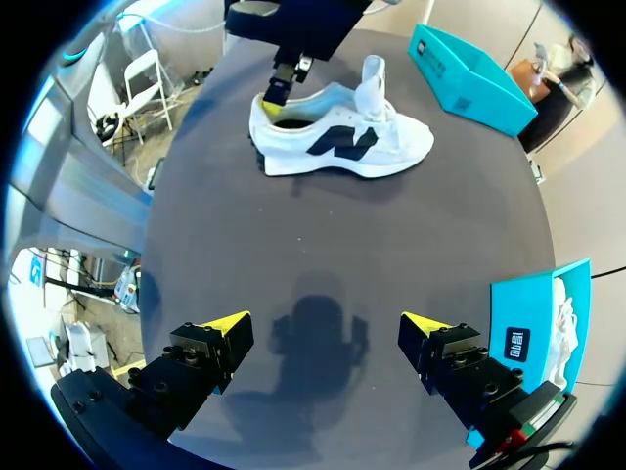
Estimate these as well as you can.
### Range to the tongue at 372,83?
0.192m

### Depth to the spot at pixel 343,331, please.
0.260m

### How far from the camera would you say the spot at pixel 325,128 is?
0.242m

